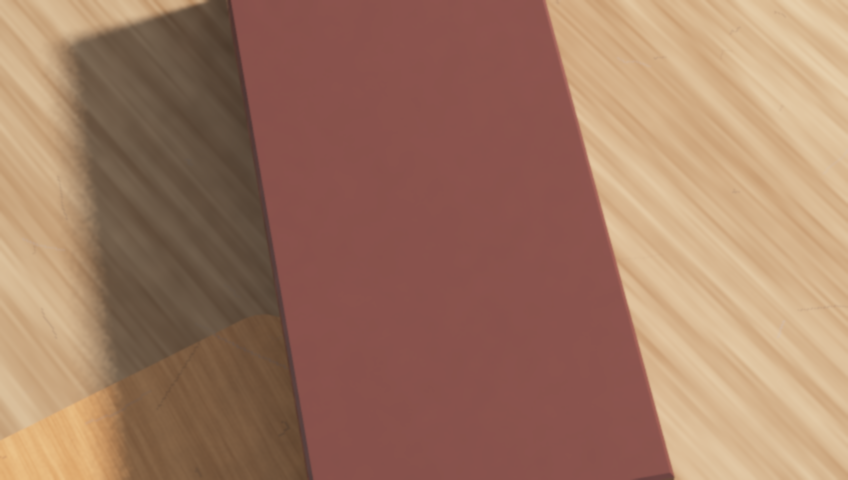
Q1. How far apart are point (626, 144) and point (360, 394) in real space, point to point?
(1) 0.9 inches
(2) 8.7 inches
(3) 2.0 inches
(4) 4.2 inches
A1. (4) 4.2 inches

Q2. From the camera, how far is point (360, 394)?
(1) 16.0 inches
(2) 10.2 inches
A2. (1) 16.0 inches

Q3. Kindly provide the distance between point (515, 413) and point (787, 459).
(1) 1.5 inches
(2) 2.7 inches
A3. (2) 2.7 inches

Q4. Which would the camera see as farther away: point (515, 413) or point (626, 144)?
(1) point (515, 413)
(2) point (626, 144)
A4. (2) point (626, 144)

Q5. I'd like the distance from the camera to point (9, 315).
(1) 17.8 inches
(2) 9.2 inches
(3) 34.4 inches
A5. (1) 17.8 inches

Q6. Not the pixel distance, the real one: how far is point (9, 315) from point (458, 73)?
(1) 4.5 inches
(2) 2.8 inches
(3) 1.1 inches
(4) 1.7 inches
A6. (1) 4.5 inches

